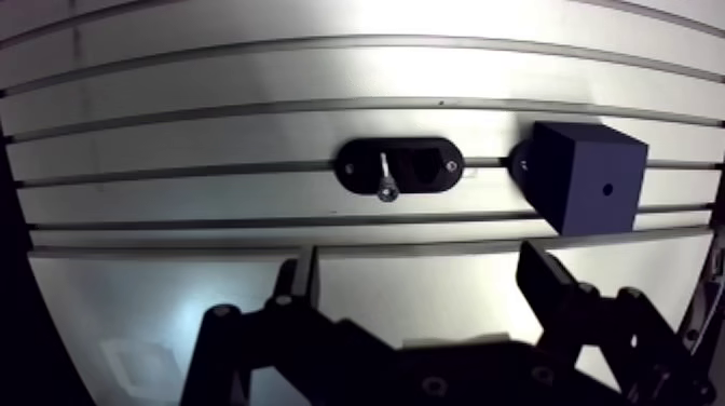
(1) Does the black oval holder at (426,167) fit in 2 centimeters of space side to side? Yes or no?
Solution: No
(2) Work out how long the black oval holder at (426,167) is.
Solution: Roughly 11 centimeters
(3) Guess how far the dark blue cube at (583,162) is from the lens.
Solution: Roughly 26 centimeters
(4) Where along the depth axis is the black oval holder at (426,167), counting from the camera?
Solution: Roughly 32 centimeters
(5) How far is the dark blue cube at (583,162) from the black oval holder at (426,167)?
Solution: Roughly 12 centimeters
